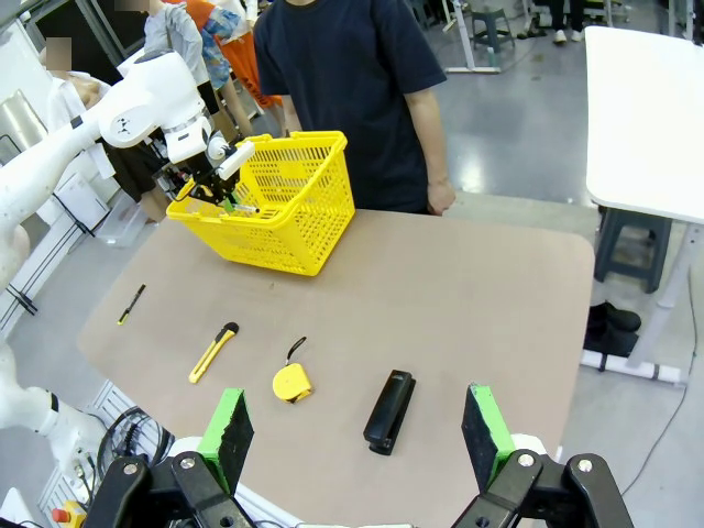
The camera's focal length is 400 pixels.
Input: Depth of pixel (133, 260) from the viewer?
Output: approx. 1097 millimeters
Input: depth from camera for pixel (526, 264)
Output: approx. 636 millimeters
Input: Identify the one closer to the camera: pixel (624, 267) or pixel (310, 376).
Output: pixel (310, 376)
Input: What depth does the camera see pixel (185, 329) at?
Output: approx. 817 millimeters
